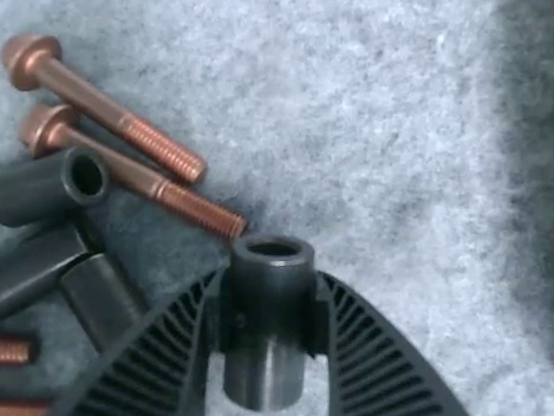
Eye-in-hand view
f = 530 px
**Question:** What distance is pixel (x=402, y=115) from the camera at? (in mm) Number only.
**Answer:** 164

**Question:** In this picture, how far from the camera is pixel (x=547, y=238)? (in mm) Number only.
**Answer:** 152

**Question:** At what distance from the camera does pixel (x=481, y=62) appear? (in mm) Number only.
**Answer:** 167

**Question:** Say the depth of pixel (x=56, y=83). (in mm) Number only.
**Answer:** 165

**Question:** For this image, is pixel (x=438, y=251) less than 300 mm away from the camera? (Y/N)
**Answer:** Y

